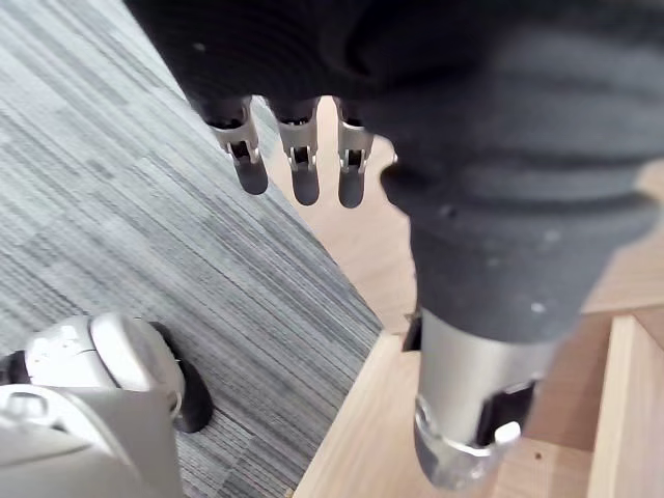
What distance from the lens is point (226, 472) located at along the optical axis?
526 millimetres

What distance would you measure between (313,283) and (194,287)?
0.781ft

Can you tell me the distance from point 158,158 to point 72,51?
253mm

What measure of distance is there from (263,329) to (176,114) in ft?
1.56

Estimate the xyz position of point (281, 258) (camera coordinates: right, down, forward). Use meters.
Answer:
(-0.128, 0.002, 0.673)

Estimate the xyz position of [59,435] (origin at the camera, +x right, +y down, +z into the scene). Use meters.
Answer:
(-0.170, 0.107, 0.187)

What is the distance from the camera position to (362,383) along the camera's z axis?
2.124 feet

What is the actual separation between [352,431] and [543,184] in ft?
2.07

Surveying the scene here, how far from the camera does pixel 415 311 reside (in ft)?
0.23

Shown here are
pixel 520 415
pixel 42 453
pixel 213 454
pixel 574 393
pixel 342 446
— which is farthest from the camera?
pixel 342 446

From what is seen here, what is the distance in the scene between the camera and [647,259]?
0.30 meters

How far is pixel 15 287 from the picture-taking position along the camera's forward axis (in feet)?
1.53

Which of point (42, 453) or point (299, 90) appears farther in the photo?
point (42, 453)

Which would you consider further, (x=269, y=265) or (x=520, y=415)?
(x=269, y=265)

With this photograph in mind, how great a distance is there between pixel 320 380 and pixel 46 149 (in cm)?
64.0

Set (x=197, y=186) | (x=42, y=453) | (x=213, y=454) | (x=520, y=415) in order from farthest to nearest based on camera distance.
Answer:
(x=197, y=186)
(x=213, y=454)
(x=42, y=453)
(x=520, y=415)

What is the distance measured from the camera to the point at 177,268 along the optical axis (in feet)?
1.89

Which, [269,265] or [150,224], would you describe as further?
[269,265]

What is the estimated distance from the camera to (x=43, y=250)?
0.49 metres

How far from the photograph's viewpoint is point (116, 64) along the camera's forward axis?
2.037 feet

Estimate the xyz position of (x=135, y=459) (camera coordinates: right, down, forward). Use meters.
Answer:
(-0.139, 0.136, 0.212)

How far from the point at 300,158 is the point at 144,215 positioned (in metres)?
0.52

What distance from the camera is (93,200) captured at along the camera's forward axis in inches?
21.37
